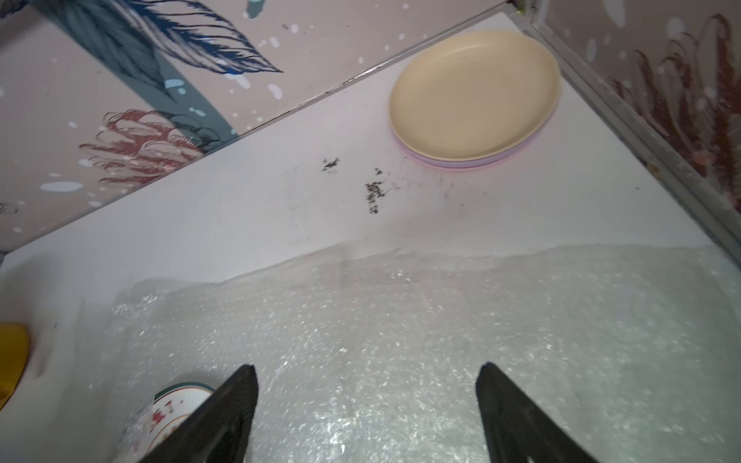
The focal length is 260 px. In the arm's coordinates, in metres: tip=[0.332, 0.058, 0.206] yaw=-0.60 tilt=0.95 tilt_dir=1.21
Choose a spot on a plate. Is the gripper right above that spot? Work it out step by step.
Plate: at (474, 95)
Where the gripper would land: (430, 368)
Offset right in the image: about 0.089 m
Offset up in the image: about 0.298 m
Image right, in the arm's axes = (cos(yaw), sin(yaw)) = (cos(-0.60), sin(-0.60)) = (0.825, -0.565)
Image up, in the arm's axes = (-sin(yaw), cos(yaw)) = (0.565, 0.825)
Move = offset right * image right + offset up * image up = 0.089 * (0.825, -0.565) + 0.298 * (0.565, 0.825) = (0.242, 0.196) m
Target = tip + move = (0.332, 0.058) + (0.242, 0.196) = (0.574, 0.254) m
Length of the move = sqrt(0.242^2 + 0.196^2) = 0.311 m
Lined up (within 0.02 m)? 0.311 >= 0.02, so no
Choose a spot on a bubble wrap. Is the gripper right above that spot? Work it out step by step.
Bubble wrap: at (608, 326)
Where the gripper would land: (430, 368)
Offset right in the image: about 0.159 m
Offset up in the image: about 0.033 m
Image right, in the arm's axes = (cos(yaw), sin(yaw)) = (cos(-0.60), sin(-0.60)) = (0.825, -0.565)
Image up, in the arm's axes = (-sin(yaw), cos(yaw)) = (0.565, 0.825)
Move = offset right * image right + offset up * image up = 0.159 * (0.825, -0.565) + 0.033 * (0.565, 0.825) = (0.150, -0.063) m
Target = tip + move = (0.332, 0.058) + (0.150, -0.063) = (0.482, -0.005) m
Length of the move = sqrt(0.150^2 + (-0.063)^2) = 0.163 m
Lined up (within 0.02 m)? 0.163 >= 0.02, so no
